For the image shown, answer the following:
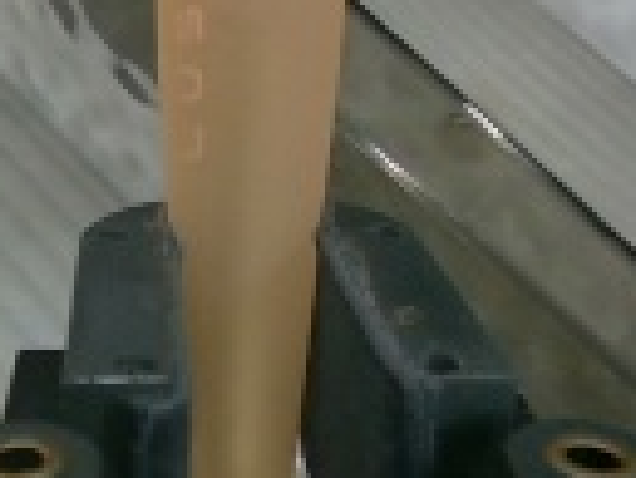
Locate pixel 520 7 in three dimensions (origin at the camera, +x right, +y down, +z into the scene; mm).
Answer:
(68, -80, 381)

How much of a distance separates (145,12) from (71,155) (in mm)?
57

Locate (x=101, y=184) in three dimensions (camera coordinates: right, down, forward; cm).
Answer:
(-5.8, -1.4, 27.9)

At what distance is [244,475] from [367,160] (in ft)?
0.421

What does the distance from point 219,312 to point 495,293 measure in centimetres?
12.8

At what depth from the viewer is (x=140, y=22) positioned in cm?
24.5

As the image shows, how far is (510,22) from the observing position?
0.375m

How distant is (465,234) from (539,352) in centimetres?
2.6

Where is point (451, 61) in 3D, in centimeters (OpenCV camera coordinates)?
(4.1, -5.8, 35.6)

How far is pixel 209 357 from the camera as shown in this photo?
3.54 inches

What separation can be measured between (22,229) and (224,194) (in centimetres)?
19.0

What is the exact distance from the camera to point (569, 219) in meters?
0.223

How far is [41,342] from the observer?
9.74 inches

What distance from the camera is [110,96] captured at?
0.274 meters

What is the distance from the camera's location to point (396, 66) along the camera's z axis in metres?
0.235

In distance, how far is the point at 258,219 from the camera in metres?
0.087

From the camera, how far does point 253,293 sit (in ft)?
0.289
